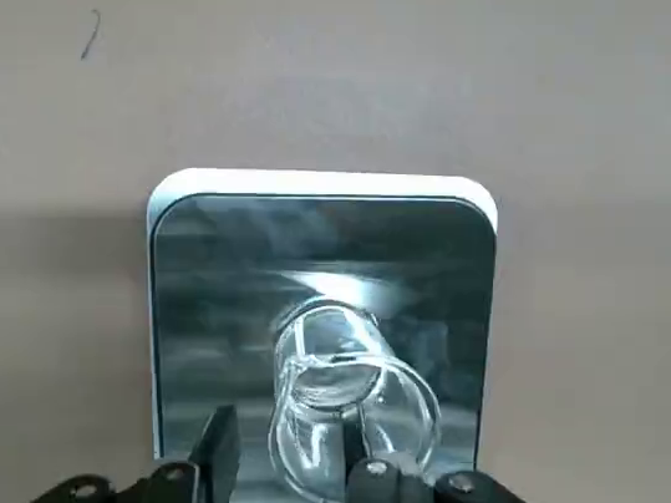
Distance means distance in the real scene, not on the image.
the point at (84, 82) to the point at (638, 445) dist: 32 centimeters
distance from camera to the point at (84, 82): 19 centimeters
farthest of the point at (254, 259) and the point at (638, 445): the point at (638, 445)
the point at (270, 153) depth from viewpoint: 21 centimeters
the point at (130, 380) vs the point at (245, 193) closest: the point at (245, 193)
